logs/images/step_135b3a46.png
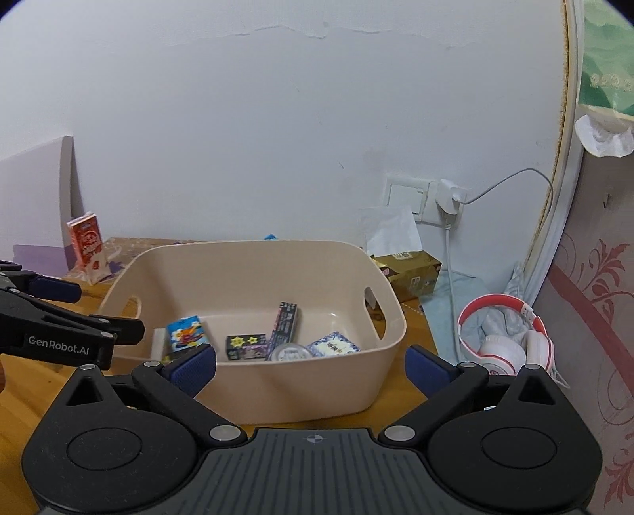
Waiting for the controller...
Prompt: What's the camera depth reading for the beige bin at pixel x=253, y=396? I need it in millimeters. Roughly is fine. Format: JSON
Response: {"value_mm": 232}

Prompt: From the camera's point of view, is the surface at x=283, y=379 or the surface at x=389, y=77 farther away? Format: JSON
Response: {"value": "surface at x=389, y=77"}

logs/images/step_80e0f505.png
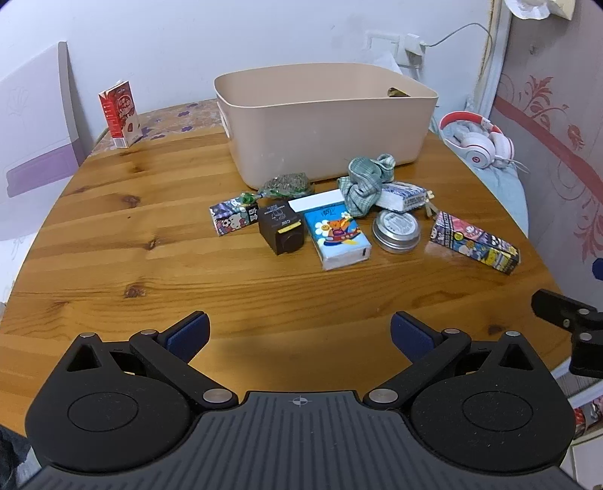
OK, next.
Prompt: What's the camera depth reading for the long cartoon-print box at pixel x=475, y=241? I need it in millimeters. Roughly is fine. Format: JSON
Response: {"value_mm": 259}

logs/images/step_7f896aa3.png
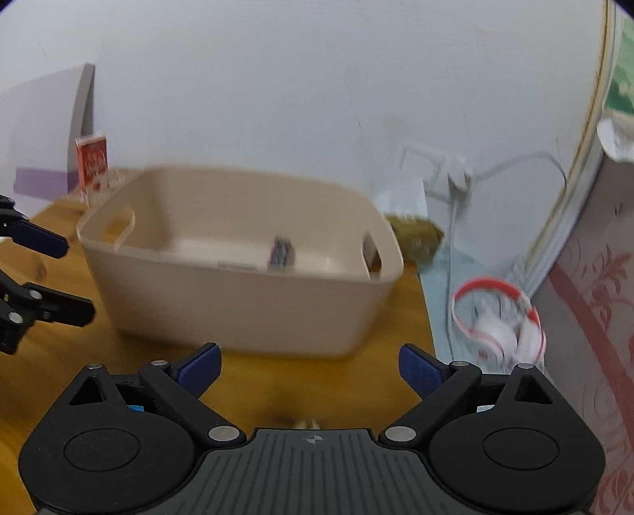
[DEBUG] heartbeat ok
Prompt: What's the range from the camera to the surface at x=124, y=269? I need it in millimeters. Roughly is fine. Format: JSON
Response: {"value_mm": 194}

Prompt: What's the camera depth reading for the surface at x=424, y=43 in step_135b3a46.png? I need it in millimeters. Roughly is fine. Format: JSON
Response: {"value_mm": 383}

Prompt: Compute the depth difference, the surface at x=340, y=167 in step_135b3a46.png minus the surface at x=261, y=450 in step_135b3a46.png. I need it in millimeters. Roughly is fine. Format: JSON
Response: {"value_mm": 481}

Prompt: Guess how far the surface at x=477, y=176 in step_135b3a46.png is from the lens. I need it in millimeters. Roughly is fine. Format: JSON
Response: {"value_mm": 506}

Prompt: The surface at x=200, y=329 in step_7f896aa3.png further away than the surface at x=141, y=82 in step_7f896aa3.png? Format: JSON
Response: {"value": false}

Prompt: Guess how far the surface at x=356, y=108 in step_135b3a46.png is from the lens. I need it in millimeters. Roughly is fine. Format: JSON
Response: {"value_mm": 470}

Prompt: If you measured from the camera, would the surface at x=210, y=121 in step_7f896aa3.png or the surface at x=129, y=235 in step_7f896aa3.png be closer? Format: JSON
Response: {"value": "surface at x=129, y=235 in step_7f896aa3.png"}

